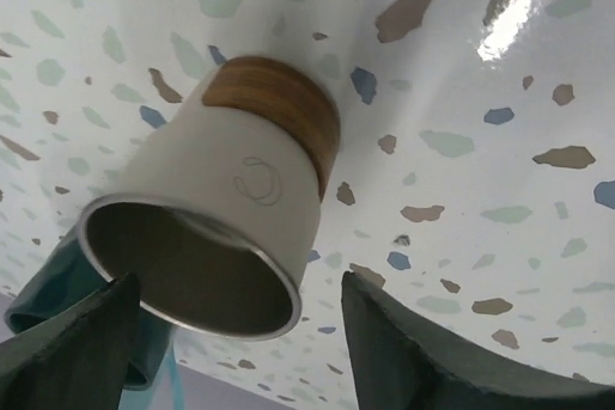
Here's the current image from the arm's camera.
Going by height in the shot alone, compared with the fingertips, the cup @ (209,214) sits higher.
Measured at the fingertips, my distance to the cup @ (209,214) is 3.4cm.
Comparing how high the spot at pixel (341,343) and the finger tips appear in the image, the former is lower.
